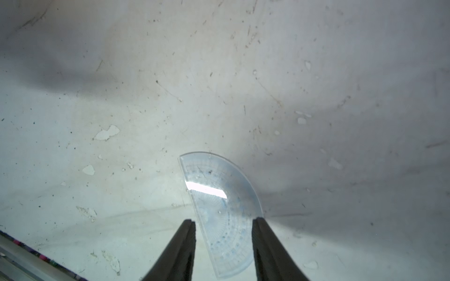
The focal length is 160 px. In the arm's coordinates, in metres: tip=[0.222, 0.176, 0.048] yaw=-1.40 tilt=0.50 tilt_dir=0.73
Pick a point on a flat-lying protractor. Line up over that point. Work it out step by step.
Flat-lying protractor: pixel (219, 211)
Spot straight below the gripper: (235, 200)
Error right in the image ≈ -0.014 m
Error up in the image ≈ -0.011 m
Image right, in the arm's axes = (cos(yaw), sin(yaw)) = (cos(-1.40), sin(-1.40)) = (0.170, -0.985)
Image up, in the arm's axes = (-sin(yaw), cos(yaw)) = (0.985, 0.170)
Move = error right × image right + error up × image up = -0.014 × (0.170, -0.985) + (-0.011) × (0.985, 0.170) = (-0.013, 0.012) m
New position = tip + move = (0.222, 0.176) + (-0.013, 0.012) = (0.209, 0.188) m
Length of the move = √((-0.013)² + 0.012²) = 0.018 m
Lined up before moving (within 0.02 m)? 0.018 < 0.02, so yes
